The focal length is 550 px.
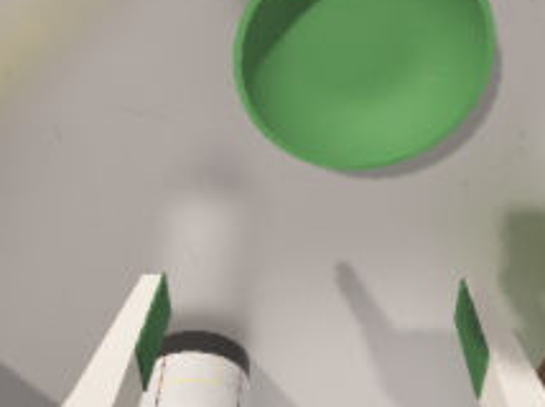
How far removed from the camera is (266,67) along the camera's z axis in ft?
0.716

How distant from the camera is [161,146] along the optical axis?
0.844 feet

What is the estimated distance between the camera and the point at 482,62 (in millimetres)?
203

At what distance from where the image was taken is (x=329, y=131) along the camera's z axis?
237 millimetres
